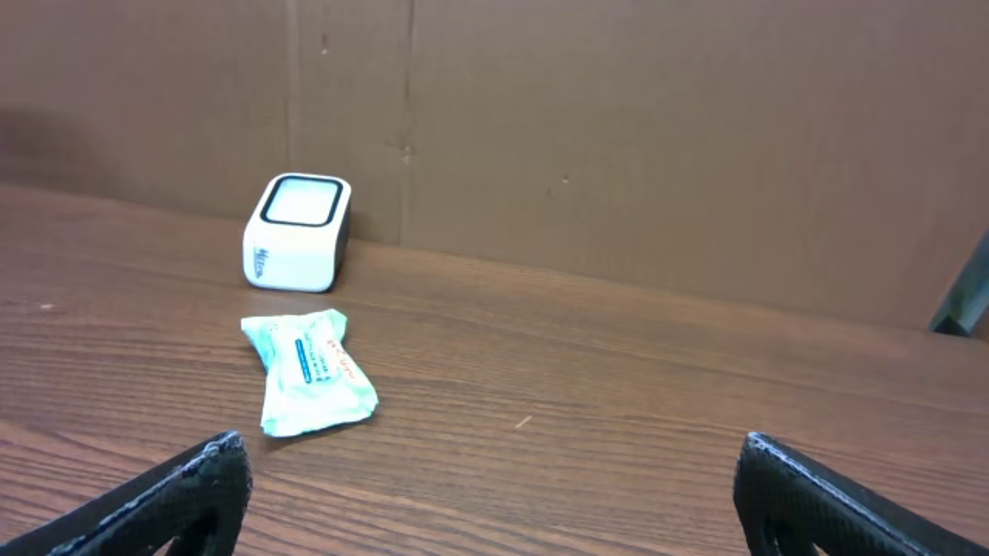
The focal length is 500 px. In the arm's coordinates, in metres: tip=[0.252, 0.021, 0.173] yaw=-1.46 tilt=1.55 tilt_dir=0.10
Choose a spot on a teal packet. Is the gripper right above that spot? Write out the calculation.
Teal packet: pixel (320, 396)
Going straight down, the gripper lands: below the image
Error right in the image ~ -0.095 m
Error up in the image ~ 0.195 m
Image right, in the arm's axes = (cos(yaw), sin(yaw)) = (cos(-1.46), sin(-1.46)) = (0.111, -0.994)
Image up, in the arm's axes = (-sin(yaw), cos(yaw)) = (0.994, 0.111)
Move = error right * image right + error up * image up = -0.095 * (0.111, -0.994) + 0.195 * (0.994, 0.111) = (0.183, 0.116) m
Target = tip + move = (0.252, 0.021) + (0.183, 0.116) = (0.435, 0.137) m
Length of the move = sqrt(0.183**2 + 0.116**2) = 0.217 m
Lined up (within 0.02 m)? 0.217 >= 0.02, so no
